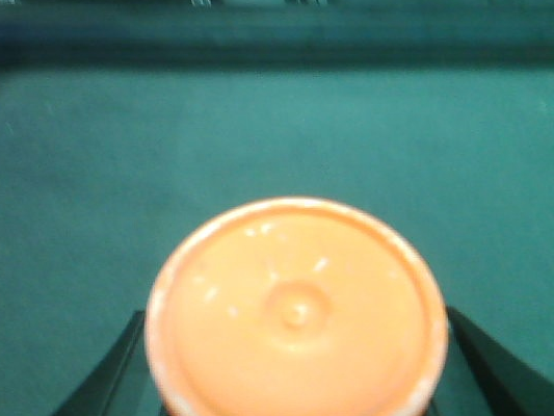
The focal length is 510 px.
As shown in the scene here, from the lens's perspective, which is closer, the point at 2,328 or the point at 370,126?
the point at 2,328

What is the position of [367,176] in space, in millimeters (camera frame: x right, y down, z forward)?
(98, -35, 551)

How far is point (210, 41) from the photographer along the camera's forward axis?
75.1 cm

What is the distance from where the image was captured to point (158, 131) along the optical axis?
62.4cm

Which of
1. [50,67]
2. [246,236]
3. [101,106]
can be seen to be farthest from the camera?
[50,67]

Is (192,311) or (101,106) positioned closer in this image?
(192,311)

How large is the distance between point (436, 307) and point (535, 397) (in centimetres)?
1.9

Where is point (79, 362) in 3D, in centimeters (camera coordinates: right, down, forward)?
(-13.7, 10.7, 35.8)

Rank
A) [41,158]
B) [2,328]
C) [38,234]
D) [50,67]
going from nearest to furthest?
[2,328], [38,234], [41,158], [50,67]

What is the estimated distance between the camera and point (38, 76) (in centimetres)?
75.8

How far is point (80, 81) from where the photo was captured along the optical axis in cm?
74.0

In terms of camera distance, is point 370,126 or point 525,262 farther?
point 370,126

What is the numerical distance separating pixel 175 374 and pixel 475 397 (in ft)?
0.164

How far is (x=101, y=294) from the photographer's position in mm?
410

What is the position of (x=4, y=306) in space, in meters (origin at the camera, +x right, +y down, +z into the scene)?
(-0.211, 0.076, 0.401)

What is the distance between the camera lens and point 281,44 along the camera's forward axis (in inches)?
29.94

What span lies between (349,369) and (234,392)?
1.8 centimetres

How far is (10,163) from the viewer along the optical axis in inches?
22.30

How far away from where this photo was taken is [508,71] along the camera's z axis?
76.6 cm

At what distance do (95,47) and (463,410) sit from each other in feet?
2.577

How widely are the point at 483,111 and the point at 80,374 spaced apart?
0.565 m

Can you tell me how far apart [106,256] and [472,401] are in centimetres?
40.5

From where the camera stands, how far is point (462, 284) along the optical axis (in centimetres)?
42.3
